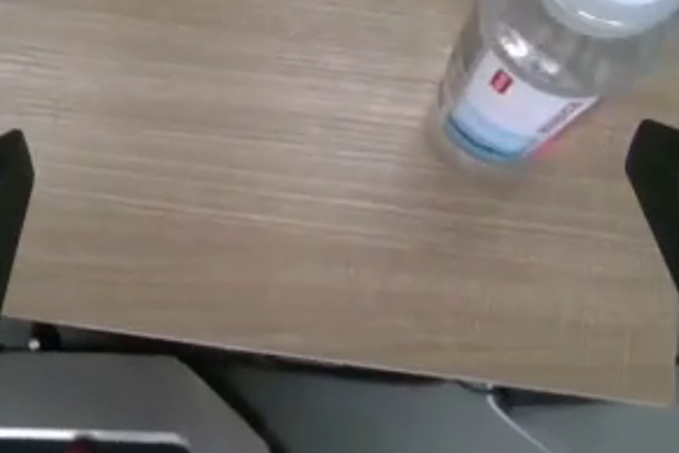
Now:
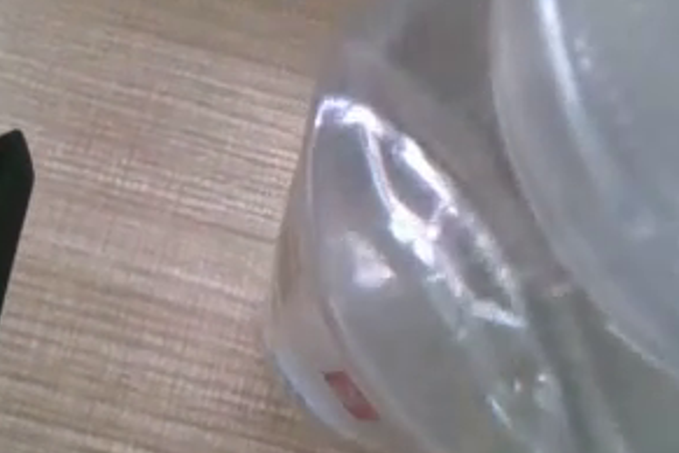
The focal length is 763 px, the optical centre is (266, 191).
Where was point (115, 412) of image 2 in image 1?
[354, 185]
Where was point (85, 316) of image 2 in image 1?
[329, 138]
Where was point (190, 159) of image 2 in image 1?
[372, 45]
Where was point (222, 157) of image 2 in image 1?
[391, 41]
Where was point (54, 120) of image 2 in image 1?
[291, 33]
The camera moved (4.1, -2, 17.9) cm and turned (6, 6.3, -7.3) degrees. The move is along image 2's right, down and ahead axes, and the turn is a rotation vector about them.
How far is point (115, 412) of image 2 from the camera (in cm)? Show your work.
In image 1: (354, 185)
Lens distortion: small
With the camera's turn undone = (354, 185) rotated by (-6, -6.3, 7.3) degrees = (265, 271)
Shift in x = 265 − 115 = 150 px
Pixels from centre = 265 − 266 = -1 px
Depth = (focal length × move right − pixels from centre × move ahead) ÷ shift = (763 × 4.1 − (-1) × 17.9) ÷ 150 = (3128.3 − (-17.9)) ÷ 150 = 3146.2 ÷ 150 = 21.0 cm
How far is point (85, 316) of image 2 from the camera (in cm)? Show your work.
In image 1: (329, 138)
Lens distortion: small
With the camera's turn undone = (329, 138) rotated by (-6, -6.3, 7.3) degrees = (246, 221)
Shift in x = 246 − 85 = 161 px
Pixels from centre = 246 − 266 = -20 px
Depth = (focal length × move right − pixels from centre × move ahead) ÷ shift = (763 × 4.1 − (-20) × 17.9) ÷ 161 = (3128.3 − (-358)) ÷ 161 = 3486.3 ÷ 161 = 21.7 cm
